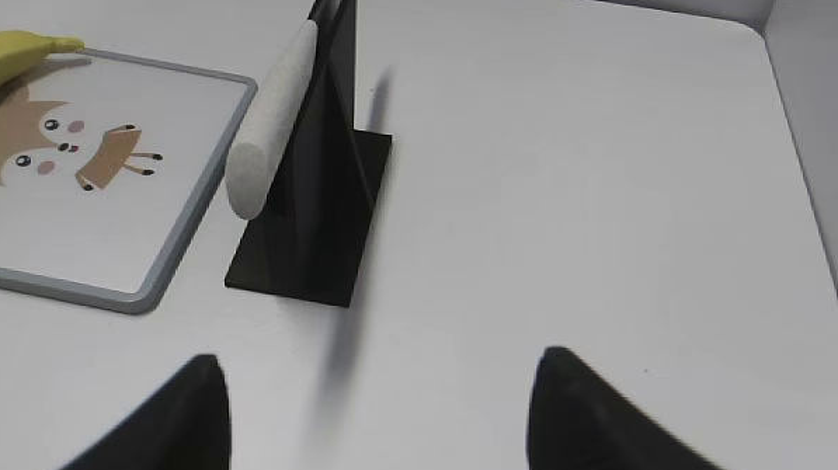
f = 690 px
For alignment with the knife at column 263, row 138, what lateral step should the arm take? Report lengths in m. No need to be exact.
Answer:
left: 0.05
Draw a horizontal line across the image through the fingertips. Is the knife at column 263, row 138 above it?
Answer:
yes
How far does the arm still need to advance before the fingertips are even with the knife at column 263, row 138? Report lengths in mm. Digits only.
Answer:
185
